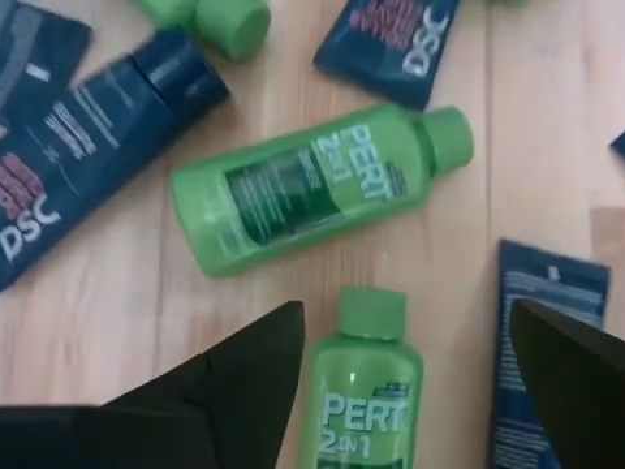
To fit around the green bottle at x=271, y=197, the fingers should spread 3.4 cm.
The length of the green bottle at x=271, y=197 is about 9.8 cm.
